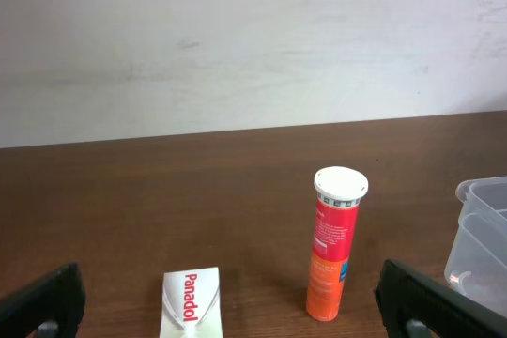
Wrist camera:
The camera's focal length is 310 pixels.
### are my fingertips right of the white cap seen at (340, 182)? Write 1 for yes and 0 for no.
0

### Relative to the white cap seen at (340, 182), is the white box seen at (190, 286) on the left or the right in the image?
left

### For the white box seen at (190, 286) to reach the white cap seen at (340, 182), which vertical direction in the image does it need to move?
up

